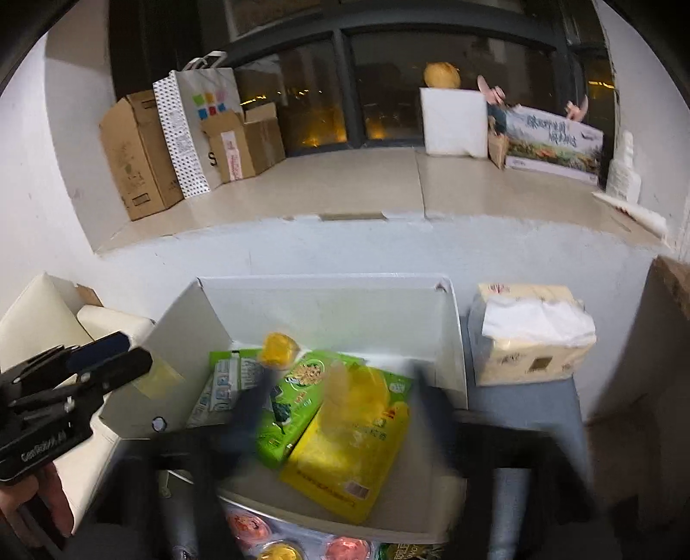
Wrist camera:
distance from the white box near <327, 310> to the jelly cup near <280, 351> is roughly 8.2 centimeters
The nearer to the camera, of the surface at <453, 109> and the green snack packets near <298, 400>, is the green snack packets near <298, 400>.
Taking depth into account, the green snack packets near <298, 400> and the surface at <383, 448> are 9.8 centimeters apart.
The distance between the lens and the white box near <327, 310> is 27.7 centimeters.
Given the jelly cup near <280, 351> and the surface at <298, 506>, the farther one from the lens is the jelly cup near <280, 351>.
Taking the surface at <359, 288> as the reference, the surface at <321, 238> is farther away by 11.7 centimeters.
